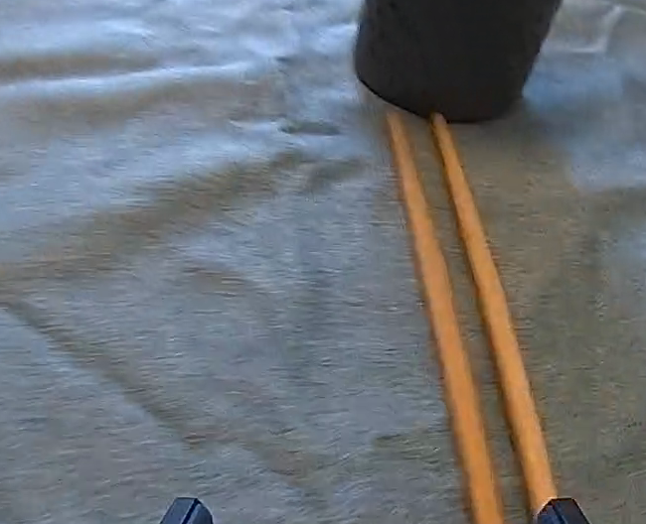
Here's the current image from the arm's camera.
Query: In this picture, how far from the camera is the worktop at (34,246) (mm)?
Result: Estimated at 179 mm.
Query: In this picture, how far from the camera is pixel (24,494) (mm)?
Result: Estimated at 131 mm.
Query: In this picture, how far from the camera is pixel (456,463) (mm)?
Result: Estimated at 146 mm.
